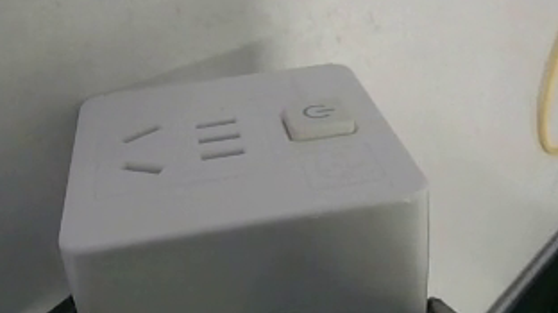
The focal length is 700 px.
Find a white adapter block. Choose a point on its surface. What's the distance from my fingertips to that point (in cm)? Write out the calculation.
Where the fingertips would meet: at (273, 308), depth ≈ 14.9 cm
White adapter block: at (242, 242), depth ≈ 10.6 cm
Ahead = object depth − fingertip depth = 10.6 − 14.9 = -4.3 cm
Right of the fingertips ≈ -0.3 cm
Down from the fingertips ≈ -1.5 cm
Total distance = √(ahead² + right² + down²) = √((-4.3)² + (-0.3)² + (-1.5)²) = 4.6 cm
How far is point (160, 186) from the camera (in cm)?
11.4
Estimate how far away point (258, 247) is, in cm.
10.7
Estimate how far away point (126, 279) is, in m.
0.10
